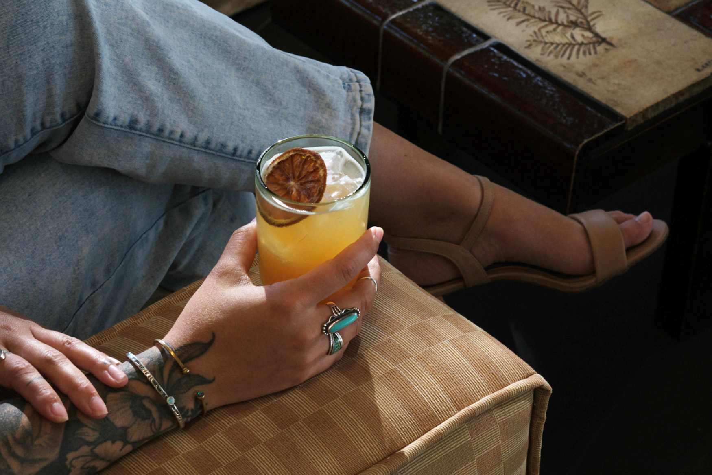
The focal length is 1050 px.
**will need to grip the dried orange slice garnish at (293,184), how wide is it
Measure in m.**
About 0.052m across.

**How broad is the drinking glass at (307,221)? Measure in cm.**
It measures about 7.1cm.

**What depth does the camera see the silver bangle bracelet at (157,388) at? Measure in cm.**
It's 66.2cm away.

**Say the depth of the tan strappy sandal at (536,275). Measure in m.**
It's about 1.025m away.

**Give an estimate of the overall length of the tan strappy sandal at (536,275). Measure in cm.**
That's around 26.5cm.

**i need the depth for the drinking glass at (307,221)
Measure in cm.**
The camera is 64.2cm from the drinking glass at (307,221).

